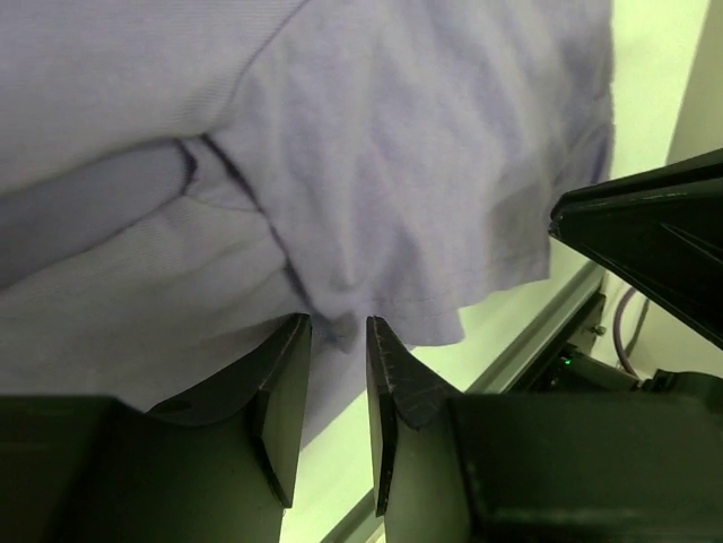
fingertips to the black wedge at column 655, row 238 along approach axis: 34 millimeters
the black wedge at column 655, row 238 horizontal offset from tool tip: right: 118 millimeters
